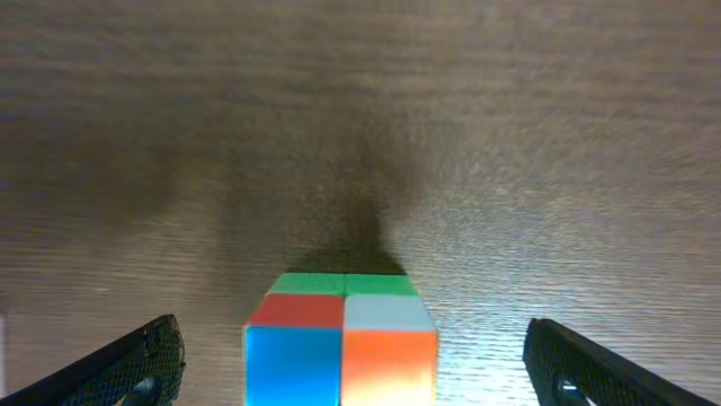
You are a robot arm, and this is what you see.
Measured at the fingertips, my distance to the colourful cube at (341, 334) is 5 millimetres.
